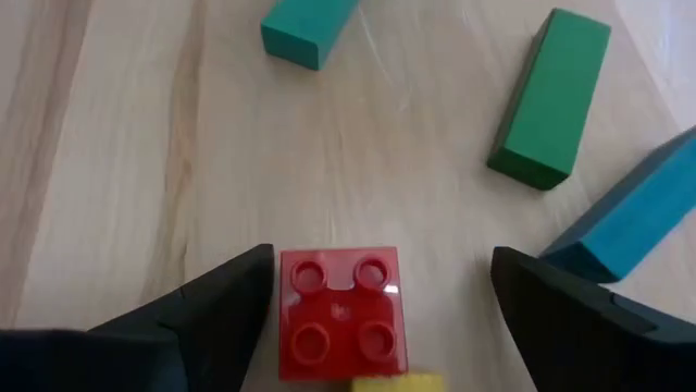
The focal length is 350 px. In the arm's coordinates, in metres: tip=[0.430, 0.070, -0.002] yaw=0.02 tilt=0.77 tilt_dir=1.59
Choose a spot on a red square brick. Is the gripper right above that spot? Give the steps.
Red square brick: at (343, 316)
Spot straight below the gripper: (383, 258)
Gap right in the image ≈ -0.012 m
Gap up in the image ≈ -0.019 m
Image right, in the arm's axes = (cos(yaw), sin(yaw)) = (cos(0.02), sin(0.02)) = (1.000, 0.020)
Image up, in the arm's axes = (-sin(yaw), cos(yaw)) = (-0.020, 1.000)
Move = gap right · image right + gap up · image up = -0.012 · (1.000, 0.020) + (-0.019) · (-0.020, 1.000) = (-0.012, -0.019) m
Goal = tip + move = (0.430, 0.070) + (-0.012, -0.019) = (0.418, 0.051) m
Distance to move = √((-0.012)² + (-0.019)²) = 0.022 m
Lined up (within 0.02 m)? 0.022 ≥ 0.02, so no
